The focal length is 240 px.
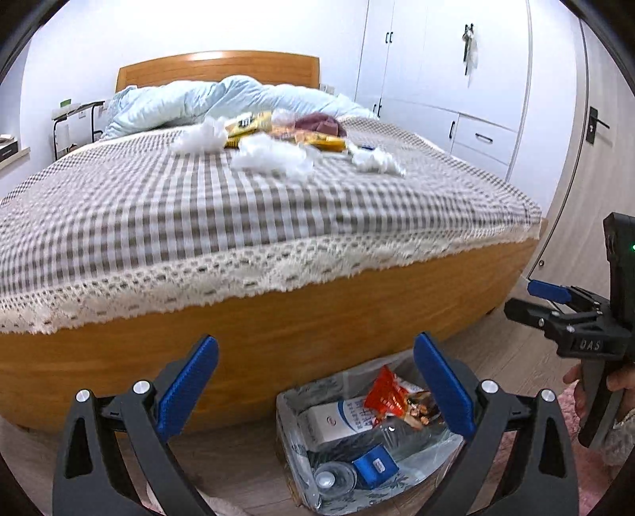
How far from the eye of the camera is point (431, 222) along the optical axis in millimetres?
241

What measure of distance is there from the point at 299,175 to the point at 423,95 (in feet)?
5.745

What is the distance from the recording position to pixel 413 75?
1.276 meters

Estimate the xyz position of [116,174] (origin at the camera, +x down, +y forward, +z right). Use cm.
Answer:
(-11.0, 20.2, -23.4)

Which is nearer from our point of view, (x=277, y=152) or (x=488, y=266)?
(x=277, y=152)

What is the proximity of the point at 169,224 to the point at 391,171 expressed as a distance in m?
0.238

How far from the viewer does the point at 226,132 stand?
0.829ft

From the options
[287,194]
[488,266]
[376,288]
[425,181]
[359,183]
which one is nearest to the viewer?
[287,194]

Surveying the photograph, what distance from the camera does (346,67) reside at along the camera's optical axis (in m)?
1.759

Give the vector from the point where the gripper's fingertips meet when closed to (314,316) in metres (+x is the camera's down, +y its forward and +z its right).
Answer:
(0.013, 0.106, 0.000)

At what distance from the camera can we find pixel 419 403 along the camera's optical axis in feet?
1.059

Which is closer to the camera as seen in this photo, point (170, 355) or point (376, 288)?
point (170, 355)

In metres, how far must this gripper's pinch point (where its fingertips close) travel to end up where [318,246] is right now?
0.081

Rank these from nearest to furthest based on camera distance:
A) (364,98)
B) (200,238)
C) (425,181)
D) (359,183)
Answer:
(200,238) → (359,183) → (425,181) → (364,98)

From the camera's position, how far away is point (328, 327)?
0.848 feet

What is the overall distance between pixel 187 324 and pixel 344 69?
2555mm

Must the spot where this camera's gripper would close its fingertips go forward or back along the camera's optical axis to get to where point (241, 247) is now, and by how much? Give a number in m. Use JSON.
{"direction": "forward", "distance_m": 0.043}

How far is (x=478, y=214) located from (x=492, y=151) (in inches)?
46.41

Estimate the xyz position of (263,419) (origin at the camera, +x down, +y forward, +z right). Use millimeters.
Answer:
(310, 424, -105)

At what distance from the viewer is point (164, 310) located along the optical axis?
0.154 meters

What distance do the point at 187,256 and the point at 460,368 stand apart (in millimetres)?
174

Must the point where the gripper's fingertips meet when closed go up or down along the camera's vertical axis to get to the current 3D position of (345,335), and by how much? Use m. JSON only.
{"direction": "down", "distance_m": 0.047}

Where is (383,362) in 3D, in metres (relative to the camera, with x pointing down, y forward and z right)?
(0.155, 0.369, 0.112)

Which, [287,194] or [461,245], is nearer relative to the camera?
[287,194]

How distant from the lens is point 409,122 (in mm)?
1491

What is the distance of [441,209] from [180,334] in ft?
0.971

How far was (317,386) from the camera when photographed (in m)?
0.330
